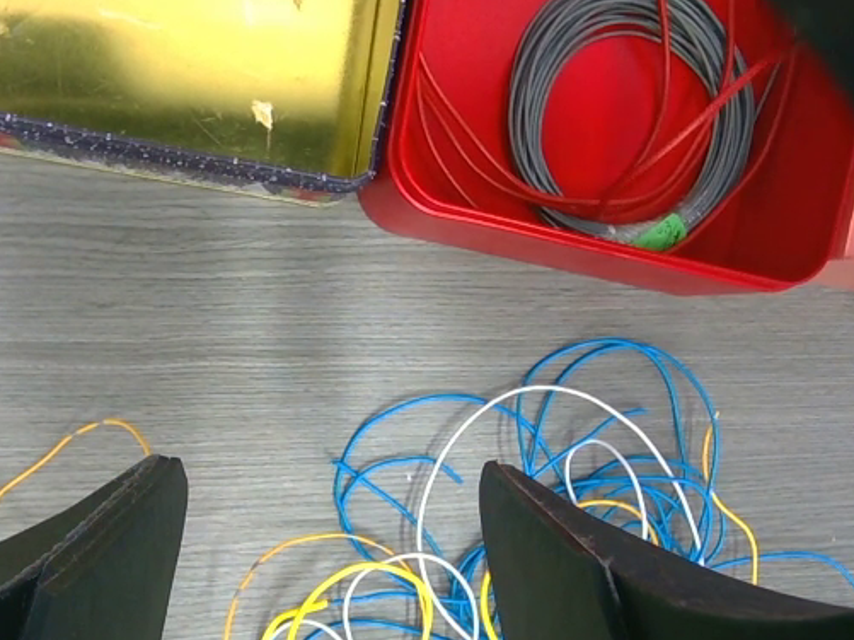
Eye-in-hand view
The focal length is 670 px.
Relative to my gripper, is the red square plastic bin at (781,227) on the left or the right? right
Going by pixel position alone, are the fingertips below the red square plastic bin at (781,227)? yes
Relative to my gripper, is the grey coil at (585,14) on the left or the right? right
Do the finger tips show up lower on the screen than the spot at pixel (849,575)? no
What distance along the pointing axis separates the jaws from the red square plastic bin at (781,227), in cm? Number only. 15.4
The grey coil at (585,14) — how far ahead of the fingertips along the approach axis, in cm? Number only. 22.3
